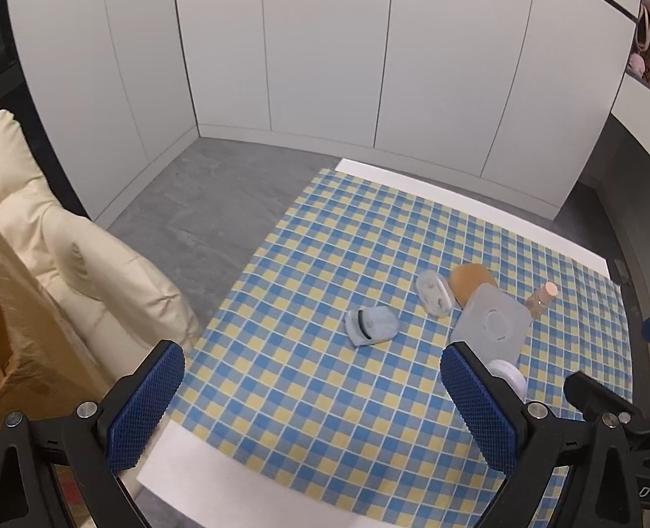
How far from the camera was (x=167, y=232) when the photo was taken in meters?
1.01

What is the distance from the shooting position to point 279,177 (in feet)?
3.95

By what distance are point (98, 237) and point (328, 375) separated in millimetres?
300

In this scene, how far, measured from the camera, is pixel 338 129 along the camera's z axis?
1.19 metres

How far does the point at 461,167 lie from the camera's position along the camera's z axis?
1.14m

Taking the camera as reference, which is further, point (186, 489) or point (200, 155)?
point (200, 155)

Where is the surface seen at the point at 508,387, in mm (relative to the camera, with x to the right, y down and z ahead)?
(55, 37, 74)

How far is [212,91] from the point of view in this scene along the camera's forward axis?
3.898 ft

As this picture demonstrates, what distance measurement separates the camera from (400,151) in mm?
1182

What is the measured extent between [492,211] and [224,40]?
3.950ft

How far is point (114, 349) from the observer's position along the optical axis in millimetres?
328

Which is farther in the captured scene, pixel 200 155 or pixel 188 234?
pixel 200 155

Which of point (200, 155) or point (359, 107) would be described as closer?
point (359, 107)

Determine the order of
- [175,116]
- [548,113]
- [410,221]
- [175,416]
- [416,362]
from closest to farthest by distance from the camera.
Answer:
[175,416] → [416,362] → [410,221] → [548,113] → [175,116]

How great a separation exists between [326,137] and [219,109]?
1.770 feet

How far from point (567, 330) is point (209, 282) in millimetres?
900

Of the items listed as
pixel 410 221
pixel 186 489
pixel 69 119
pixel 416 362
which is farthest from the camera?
pixel 69 119

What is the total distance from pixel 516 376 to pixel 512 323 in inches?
2.99

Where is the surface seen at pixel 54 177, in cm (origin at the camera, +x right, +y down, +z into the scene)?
(-89.3, -28.2, 68.8)

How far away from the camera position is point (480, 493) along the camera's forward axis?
0.21 metres

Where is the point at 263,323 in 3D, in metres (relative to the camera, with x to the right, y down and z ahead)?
(-0.065, 0.063, 0.317)

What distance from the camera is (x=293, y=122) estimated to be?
122.4 centimetres

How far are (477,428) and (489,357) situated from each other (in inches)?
9.23
